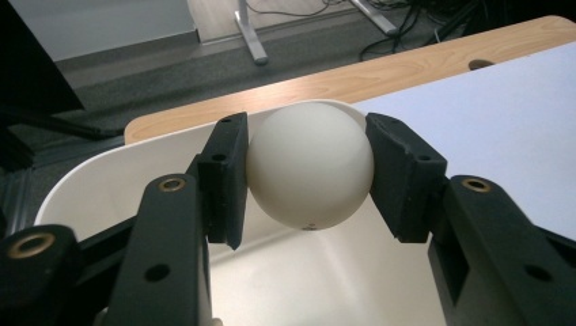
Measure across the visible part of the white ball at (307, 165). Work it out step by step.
Physical size ≈ 4.4 cm
Endpoints: (247, 165), (372, 165)
Size in pixels = 372 − 247 = 125 px
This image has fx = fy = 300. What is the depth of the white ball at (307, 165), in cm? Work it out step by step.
Distance = focal length × physical size ÷ size in pixels = 300 × 4.4 ÷ 125 = 10.6 cm
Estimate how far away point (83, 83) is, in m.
1.50
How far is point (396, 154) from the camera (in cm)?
9.0
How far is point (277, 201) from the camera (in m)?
0.10
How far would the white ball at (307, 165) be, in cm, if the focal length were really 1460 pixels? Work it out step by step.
Distance = focal length × physical size ÷ size in pixels = 1460 × 4.4 ÷ 125 = 51.4 cm
